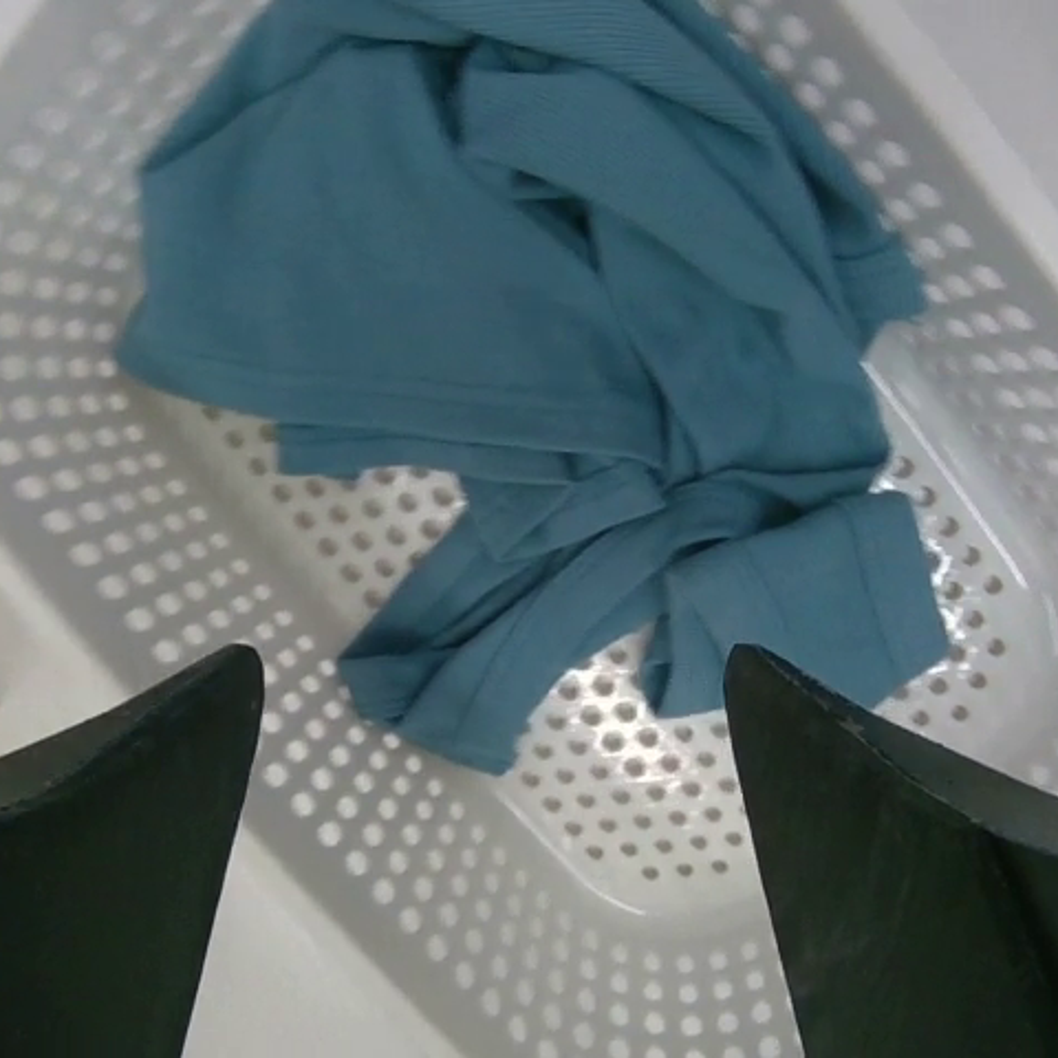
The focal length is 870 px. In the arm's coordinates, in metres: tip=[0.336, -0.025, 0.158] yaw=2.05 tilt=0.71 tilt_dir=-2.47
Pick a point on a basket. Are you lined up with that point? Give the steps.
Basket: pixel (76, 508)
Spot straight below the gripper: (557, 534)
Offset right in the picture ≈ -0.132 m
Offset up in the picture ≈ 0.010 m
Picture right, in the arm's axes = (cos(yaw), sin(yaw)) = (cos(2.05), sin(2.05)) = (-0.461, 0.887)
Picture up, in the arm's axes = (-sin(yaw), cos(yaw)) = (-0.887, -0.461)
Move = offset right * picture right + offset up * picture up = -0.132 * (-0.461, 0.887) + 0.010 * (-0.887, -0.461) = (0.052, -0.122) m
Goal = tip + move = (0.336, -0.025) + (0.052, -0.122) = (0.388, -0.147) m
Length of the move = sqrt(0.052^2 + (-0.122)^2) = 0.133 m
Lined up (within 0.02 m)? 0.133 >= 0.02, so no
